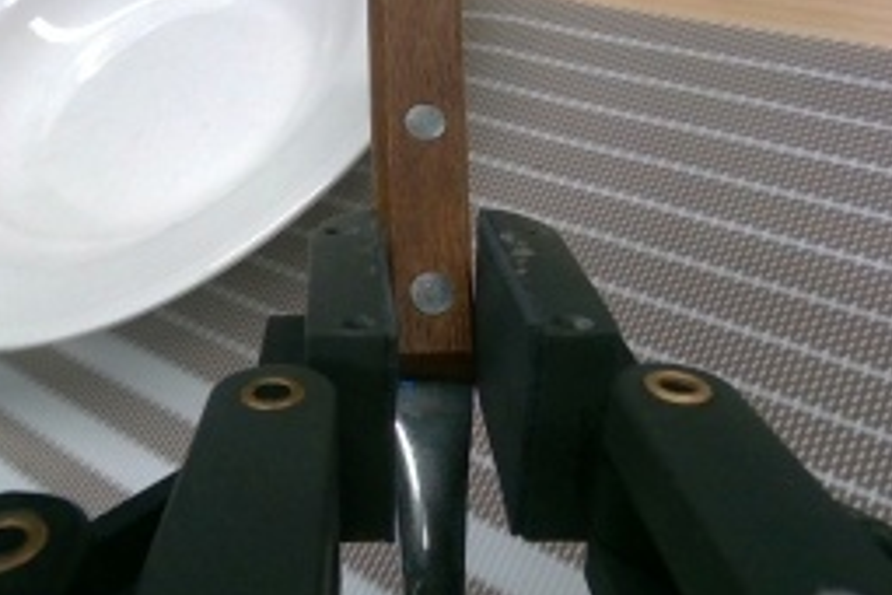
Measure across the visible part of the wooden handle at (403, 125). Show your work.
Physical size ≈ 1.3 cm
Edge pixels: (371, 127), (462, 124)
Size in pixels = √((462 − 371)² + (127 − 124)²) = 91 px
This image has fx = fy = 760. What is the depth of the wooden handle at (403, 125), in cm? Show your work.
Depth = focal length × physical size / size in pixels = 760 × 1.3 / 91 = 10.9 cm
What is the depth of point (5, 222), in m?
0.239
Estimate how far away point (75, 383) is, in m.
0.218
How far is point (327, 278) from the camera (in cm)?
9.1
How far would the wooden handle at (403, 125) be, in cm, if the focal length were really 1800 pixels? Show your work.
Depth = focal length × physical size / size in pixels = 1800 × 1.3 / 91 = 25.7 cm
